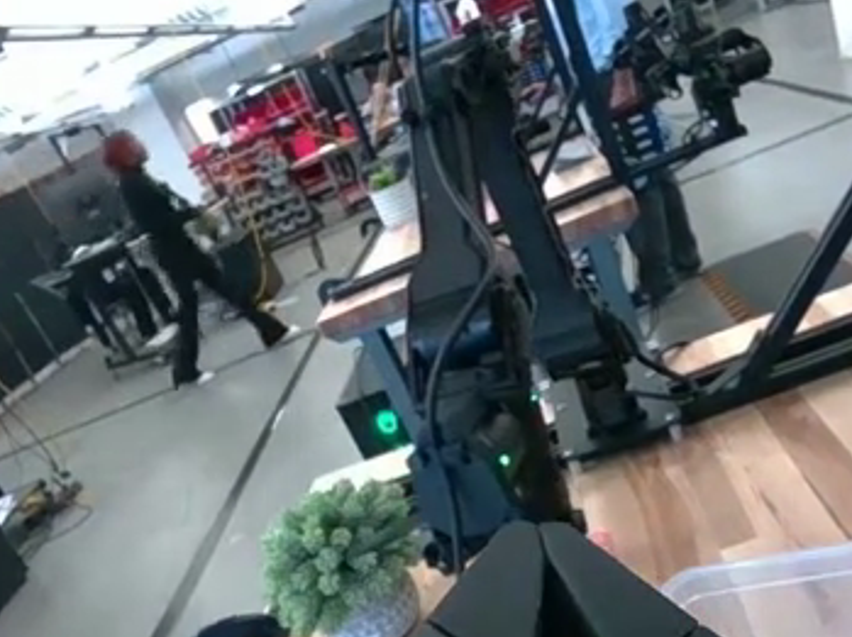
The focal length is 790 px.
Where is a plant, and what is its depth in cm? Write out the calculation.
Pixel: (338, 543)
Endpoints: (305, 497), (369, 604)
Size in the image = √((369 − 305)² + (604 − 497)²) = 125 px
Actual size ≈ 10.2 cm
Distance from the camera = focal length × actual size / size in the image = 790 × 10.2 / 125 = 64.5 cm
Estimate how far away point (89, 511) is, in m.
3.40
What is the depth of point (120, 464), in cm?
376.2
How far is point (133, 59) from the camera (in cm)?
476.1
